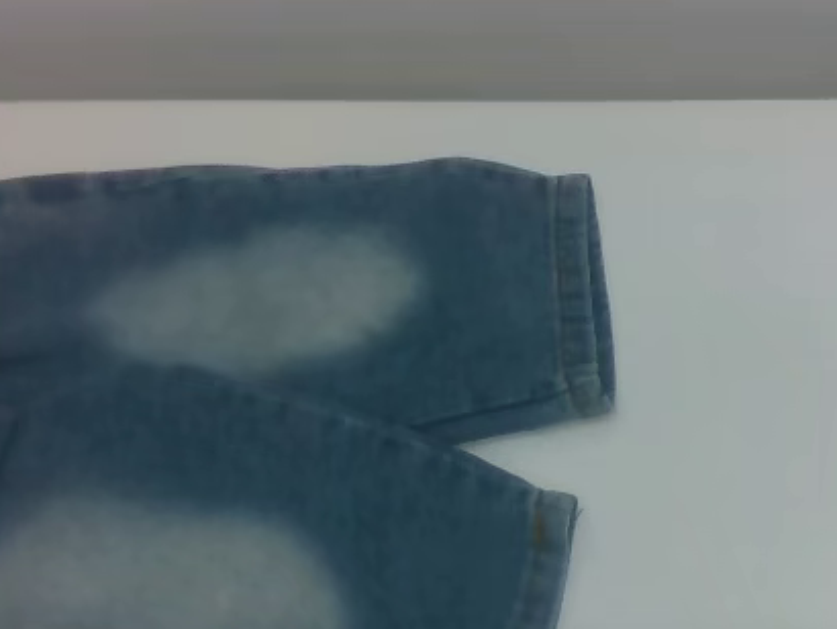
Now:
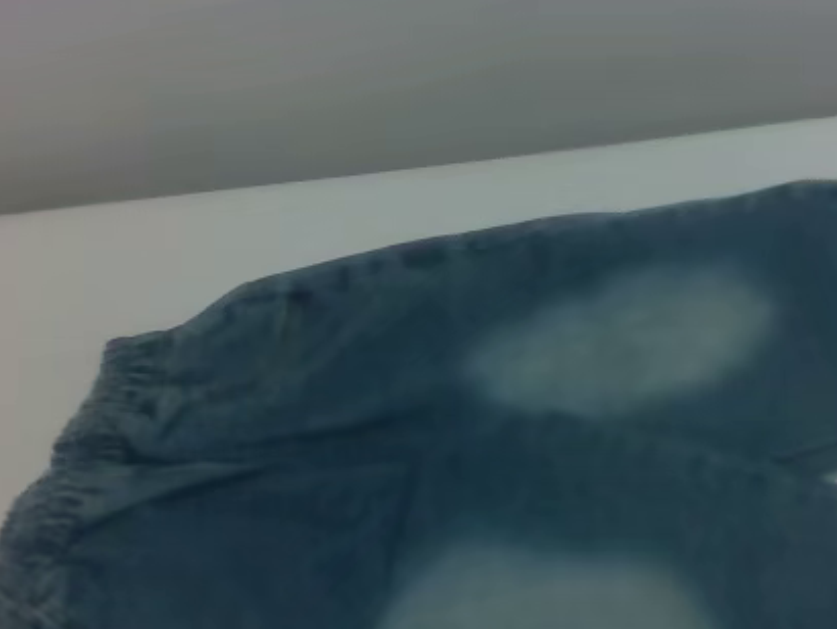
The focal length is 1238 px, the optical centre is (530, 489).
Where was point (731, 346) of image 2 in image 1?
[376, 312]
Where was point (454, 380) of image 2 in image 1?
[76, 324]
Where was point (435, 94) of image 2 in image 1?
[84, 27]
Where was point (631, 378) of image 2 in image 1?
[271, 337]
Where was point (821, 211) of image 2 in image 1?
[473, 190]
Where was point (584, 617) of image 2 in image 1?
[199, 577]
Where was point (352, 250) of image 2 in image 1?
out of view
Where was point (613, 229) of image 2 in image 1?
[264, 185]
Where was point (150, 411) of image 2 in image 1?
out of view
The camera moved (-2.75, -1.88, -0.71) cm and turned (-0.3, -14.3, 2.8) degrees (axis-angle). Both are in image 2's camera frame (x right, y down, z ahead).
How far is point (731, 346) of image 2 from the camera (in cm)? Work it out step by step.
Match in image 1: (376, 312)
Lens distortion: small
With the camera's turn undone = (376, 312) rotated by (0.3, 14.3, -2.8) degrees = (678, 306)
Disparity in x = 678 - 731 = -53 px
Pixels from centre = 678 - 530 = 148 px
Depth = (focal length * move right - pixels from centre * move ahead) / disparity = (1238 * (-2.75) - 148 * (-0.71)) / (-53) = (-3404.5 - (-105.08)) / (-53) = -3299.42 / (-53) = 62.3 cm
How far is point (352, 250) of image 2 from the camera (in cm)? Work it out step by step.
Match in image 1: out of view, so can't triangulate
Depth by eye ~ 80.1 cm
